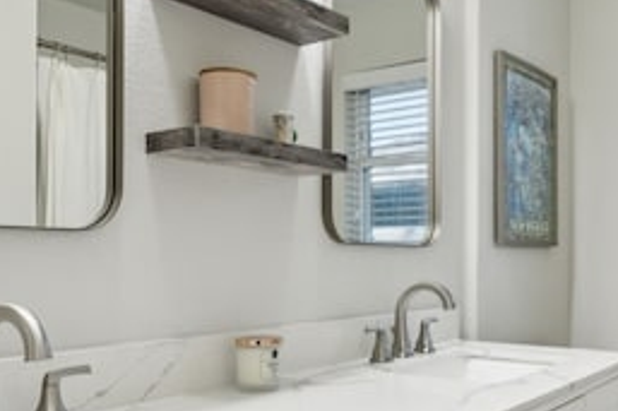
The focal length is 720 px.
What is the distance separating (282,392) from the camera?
4.48 ft

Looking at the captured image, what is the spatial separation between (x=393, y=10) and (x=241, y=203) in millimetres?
798

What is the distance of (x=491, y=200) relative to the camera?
2312 mm

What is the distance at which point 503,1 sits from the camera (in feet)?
8.01

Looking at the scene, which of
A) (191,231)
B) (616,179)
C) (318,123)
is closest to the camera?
(191,231)

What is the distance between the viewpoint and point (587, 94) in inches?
111

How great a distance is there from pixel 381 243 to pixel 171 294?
27.0 inches

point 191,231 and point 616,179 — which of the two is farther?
point 616,179

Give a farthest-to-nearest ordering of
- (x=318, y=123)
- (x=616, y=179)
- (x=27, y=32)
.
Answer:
(x=616, y=179), (x=318, y=123), (x=27, y=32)

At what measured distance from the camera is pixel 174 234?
140 cm

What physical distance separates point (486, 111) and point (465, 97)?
0.09m

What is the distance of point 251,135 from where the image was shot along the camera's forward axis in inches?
56.7

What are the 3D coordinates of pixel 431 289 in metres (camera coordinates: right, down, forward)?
(0.33, 0.22, 1.85)

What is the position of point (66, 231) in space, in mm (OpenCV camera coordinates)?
(-395, 47, 1228)

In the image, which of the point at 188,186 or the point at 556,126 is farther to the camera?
the point at 556,126

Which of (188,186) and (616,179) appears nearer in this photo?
(188,186)

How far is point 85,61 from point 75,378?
531 millimetres

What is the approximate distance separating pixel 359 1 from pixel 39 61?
934 mm

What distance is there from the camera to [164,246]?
1384 millimetres

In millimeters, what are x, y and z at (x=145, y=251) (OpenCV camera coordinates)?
(-295, 87, 1350)

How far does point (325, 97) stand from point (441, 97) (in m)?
0.52

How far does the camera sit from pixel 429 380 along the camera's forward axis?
151 cm

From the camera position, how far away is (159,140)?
134 cm
